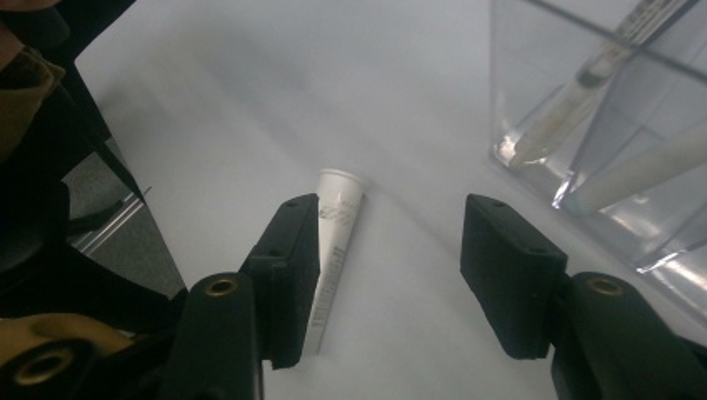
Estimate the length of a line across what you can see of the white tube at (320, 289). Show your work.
Actual size ~ 9.0 cm
Endpoints: (308, 354), (344, 171)
Size in pixels = sqrt((344 - 308)**2 + (354 - 171)**2) = 187 px
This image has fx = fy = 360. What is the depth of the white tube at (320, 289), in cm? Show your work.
Distance = focal length * actual size / size in pixels = 360 * 9.0 / 187 = 17.3 cm
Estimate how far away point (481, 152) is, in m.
0.186
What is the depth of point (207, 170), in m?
0.241
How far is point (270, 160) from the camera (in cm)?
22.7
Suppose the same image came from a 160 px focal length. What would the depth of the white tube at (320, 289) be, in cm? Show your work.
Distance = focal length * actual size / size in pixels = 160 * 9.0 / 187 = 7.7 cm
